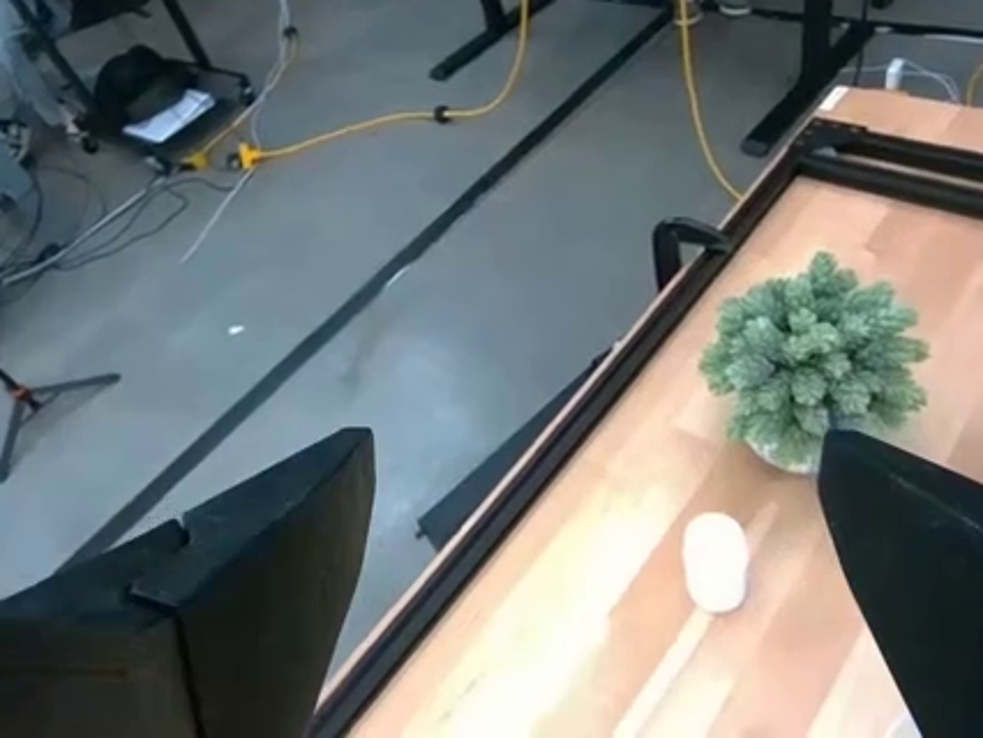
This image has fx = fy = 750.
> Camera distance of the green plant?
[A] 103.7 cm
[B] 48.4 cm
[B]
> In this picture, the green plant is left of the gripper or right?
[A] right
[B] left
[A]
